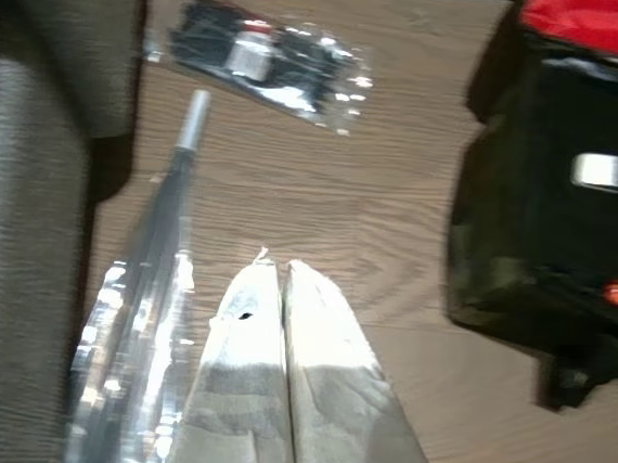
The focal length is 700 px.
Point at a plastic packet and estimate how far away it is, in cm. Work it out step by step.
Pixel: (277, 59)
Opposite edges: (151, 12), (367, 94)
Size in pixels = √((367 - 151)² + (94 - 12)²) = 231 px
Physical size ≈ 24.2 cm
Distance = focal length · physical size / size in pixels = 700 · 24.2 / 231 = 73.3 cm
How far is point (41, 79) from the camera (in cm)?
45.1
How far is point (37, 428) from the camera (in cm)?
49.7
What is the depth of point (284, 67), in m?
0.72
